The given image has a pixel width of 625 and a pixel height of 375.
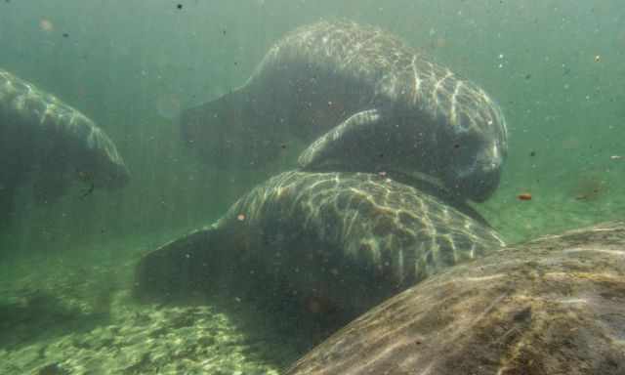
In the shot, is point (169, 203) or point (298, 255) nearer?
point (298, 255)

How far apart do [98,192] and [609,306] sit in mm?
14201

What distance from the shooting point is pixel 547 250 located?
204cm

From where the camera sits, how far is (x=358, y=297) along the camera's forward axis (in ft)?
14.8

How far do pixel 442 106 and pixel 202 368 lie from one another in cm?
578

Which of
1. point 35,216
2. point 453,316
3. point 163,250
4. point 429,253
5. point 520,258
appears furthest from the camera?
point 35,216

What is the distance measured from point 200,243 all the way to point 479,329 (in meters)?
6.93

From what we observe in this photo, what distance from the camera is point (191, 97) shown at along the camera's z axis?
32.3m

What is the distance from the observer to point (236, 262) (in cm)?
728

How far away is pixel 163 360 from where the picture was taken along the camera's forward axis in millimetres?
4531

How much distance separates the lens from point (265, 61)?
11000 millimetres

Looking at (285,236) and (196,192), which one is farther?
(196,192)

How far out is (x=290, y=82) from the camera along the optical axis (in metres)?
9.83

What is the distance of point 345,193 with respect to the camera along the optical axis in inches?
214

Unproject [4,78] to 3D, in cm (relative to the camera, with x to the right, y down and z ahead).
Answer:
(-756, -267, 926)

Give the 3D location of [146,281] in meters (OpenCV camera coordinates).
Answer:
(-3.24, 1.84, 7.38)

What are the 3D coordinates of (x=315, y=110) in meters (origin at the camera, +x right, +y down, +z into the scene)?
(0.08, -1.89, 9.30)

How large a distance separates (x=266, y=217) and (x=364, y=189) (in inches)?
69.7

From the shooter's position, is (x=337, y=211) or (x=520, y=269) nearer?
(x=520, y=269)

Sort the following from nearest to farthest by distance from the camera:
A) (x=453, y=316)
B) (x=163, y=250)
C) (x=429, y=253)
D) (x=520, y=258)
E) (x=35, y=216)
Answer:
(x=453, y=316), (x=520, y=258), (x=429, y=253), (x=163, y=250), (x=35, y=216)

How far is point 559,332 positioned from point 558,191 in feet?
43.3

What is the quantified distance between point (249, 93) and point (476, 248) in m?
9.18

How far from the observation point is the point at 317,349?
6.73 feet
